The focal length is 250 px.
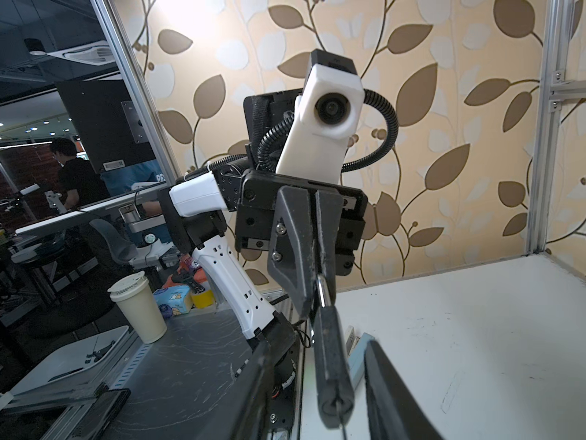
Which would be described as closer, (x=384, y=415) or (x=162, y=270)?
(x=384, y=415)

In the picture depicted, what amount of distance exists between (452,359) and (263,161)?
1.771 feet

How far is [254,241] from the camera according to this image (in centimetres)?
20.4

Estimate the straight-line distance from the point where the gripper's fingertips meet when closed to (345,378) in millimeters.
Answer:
23

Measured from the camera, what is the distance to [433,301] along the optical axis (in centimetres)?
62.2

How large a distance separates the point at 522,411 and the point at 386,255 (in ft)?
1.491

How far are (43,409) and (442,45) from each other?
1.287 metres

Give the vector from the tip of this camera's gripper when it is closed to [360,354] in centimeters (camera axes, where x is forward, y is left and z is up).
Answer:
(42.0, -13.7, -21.7)

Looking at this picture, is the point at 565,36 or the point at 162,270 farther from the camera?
the point at 162,270

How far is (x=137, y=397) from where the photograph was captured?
634 millimetres

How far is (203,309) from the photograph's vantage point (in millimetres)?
871

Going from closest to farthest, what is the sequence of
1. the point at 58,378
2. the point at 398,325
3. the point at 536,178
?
1. the point at 398,325
2. the point at 536,178
3. the point at 58,378

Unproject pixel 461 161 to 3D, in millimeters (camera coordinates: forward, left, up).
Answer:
(653, -483, 156)

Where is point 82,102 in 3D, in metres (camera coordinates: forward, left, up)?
(0.720, 0.557, 0.296)

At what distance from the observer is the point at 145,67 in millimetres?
661

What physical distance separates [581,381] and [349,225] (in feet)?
1.788

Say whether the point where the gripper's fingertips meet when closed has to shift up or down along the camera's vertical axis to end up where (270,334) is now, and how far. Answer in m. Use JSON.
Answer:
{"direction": "down", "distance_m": 0.162}

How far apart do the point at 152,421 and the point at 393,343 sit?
21.30 inches

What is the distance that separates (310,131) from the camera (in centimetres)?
15.8

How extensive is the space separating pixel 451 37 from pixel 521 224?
558mm

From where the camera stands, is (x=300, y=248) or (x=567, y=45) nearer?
(x=300, y=248)

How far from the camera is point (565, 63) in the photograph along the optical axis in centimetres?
51.9

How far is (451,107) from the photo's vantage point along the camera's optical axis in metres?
0.607

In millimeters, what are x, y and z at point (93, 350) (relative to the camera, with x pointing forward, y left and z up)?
(1172, 843, -523)

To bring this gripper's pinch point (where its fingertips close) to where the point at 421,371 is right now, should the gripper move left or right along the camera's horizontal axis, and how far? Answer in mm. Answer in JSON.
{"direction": "right", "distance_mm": 251}

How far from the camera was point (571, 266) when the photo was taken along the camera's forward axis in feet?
1.926

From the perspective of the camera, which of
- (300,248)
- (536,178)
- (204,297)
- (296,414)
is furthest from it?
(204,297)
